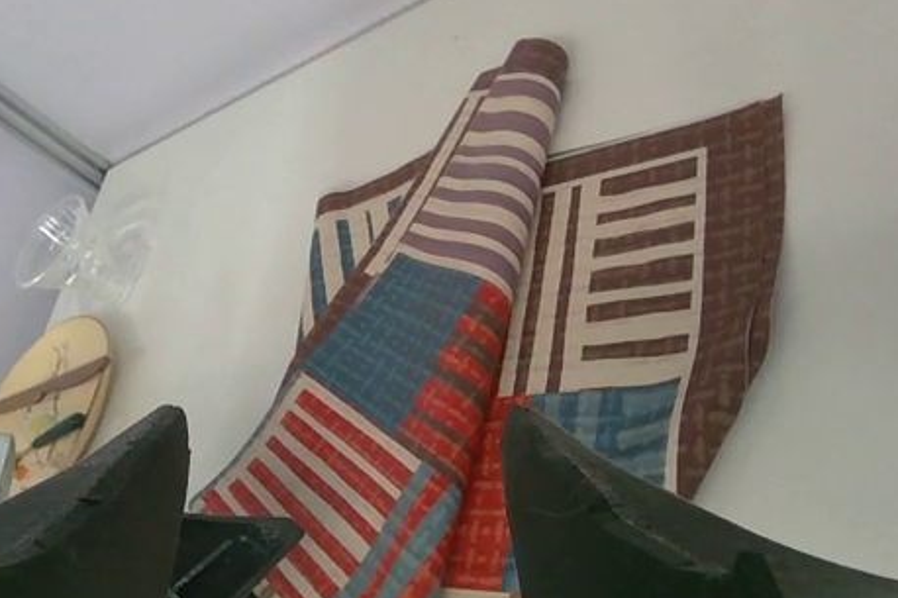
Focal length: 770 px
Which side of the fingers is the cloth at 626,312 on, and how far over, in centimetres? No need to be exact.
15 cm to the right.
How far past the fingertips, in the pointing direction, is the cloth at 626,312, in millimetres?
Roughly 178 mm.
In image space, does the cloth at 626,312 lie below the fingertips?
No.
